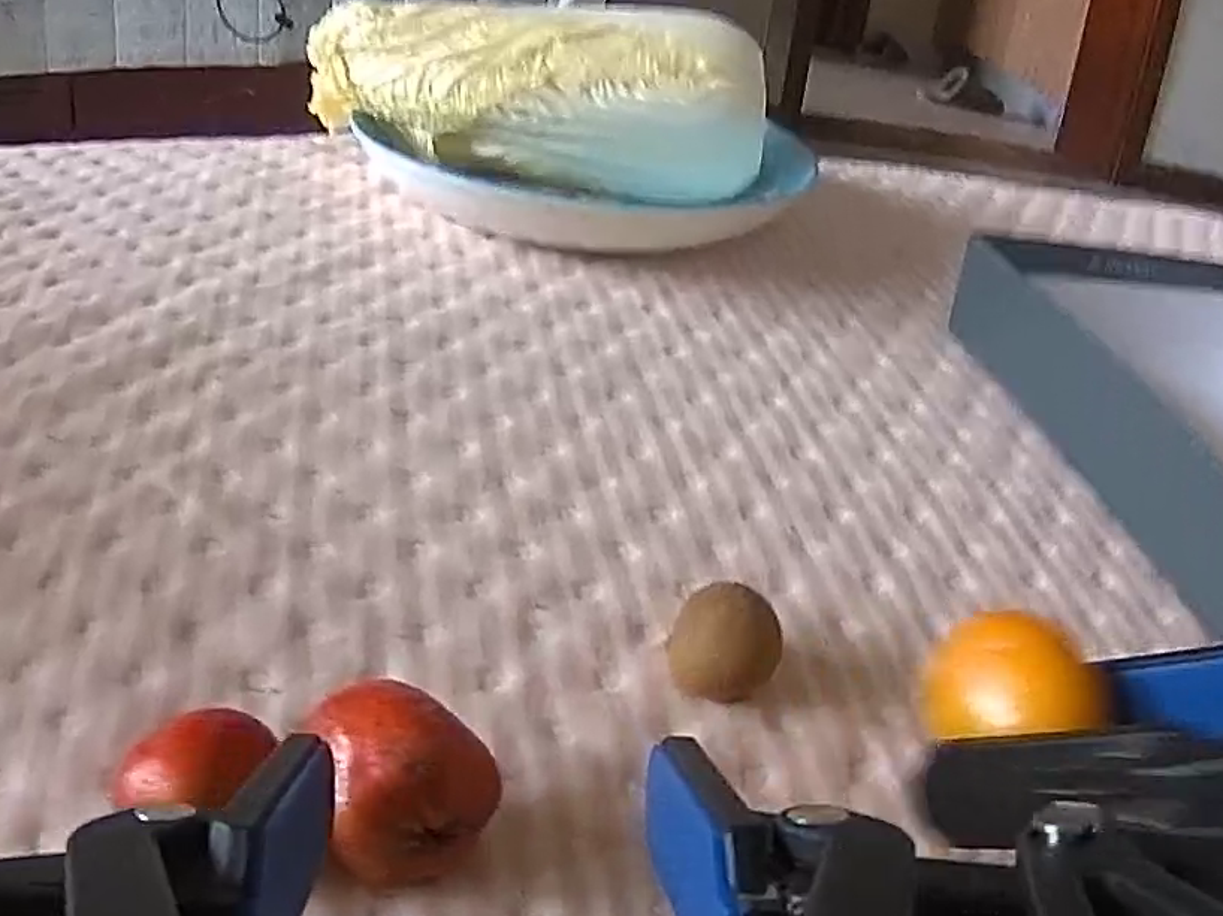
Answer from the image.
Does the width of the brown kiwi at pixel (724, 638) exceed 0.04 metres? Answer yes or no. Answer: no
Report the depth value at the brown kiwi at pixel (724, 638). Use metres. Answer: 0.229
